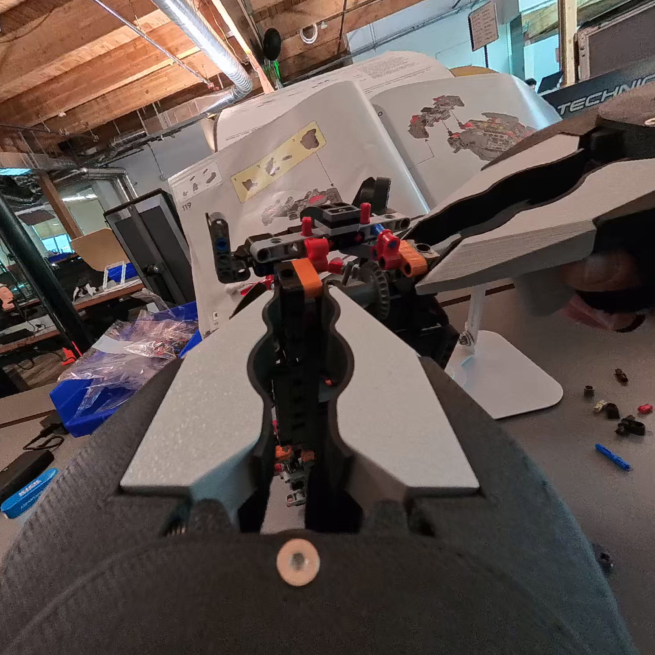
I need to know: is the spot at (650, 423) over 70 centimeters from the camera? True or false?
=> false
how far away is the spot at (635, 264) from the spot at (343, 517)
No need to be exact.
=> about 18 centimeters
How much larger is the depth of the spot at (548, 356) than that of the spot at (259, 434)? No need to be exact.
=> about 34 centimeters
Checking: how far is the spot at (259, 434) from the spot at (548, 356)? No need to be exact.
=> about 43 centimeters
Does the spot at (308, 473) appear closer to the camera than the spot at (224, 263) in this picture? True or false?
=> false
